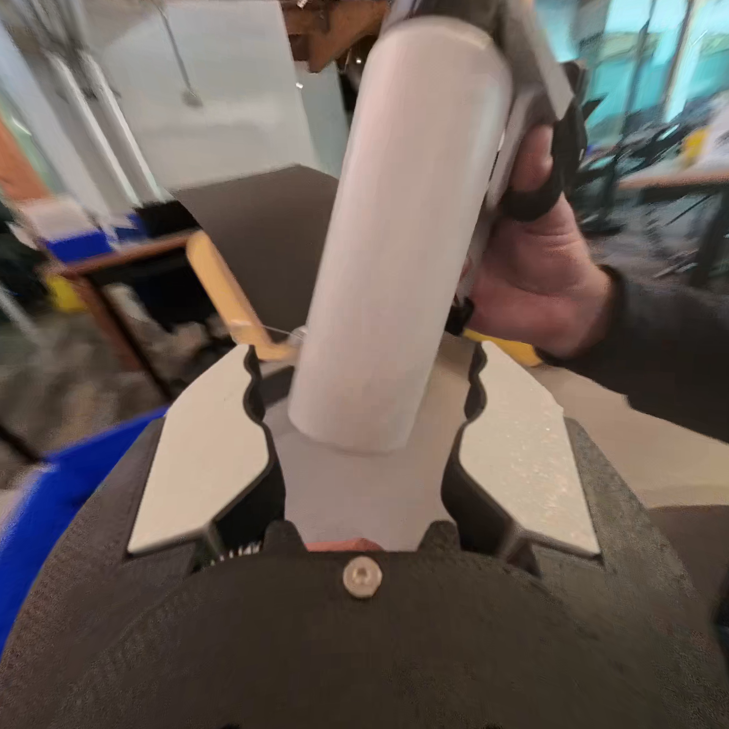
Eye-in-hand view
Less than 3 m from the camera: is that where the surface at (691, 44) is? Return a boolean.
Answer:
False
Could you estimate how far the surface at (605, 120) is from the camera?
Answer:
4.26 m.
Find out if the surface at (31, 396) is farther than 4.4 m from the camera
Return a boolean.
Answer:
False
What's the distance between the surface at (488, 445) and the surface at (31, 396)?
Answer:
3.62 m.
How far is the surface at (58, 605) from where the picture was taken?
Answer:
0.05 m.
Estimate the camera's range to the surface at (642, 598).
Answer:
0.05 m.
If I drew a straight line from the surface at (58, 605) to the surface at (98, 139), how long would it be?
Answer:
4.62 m.
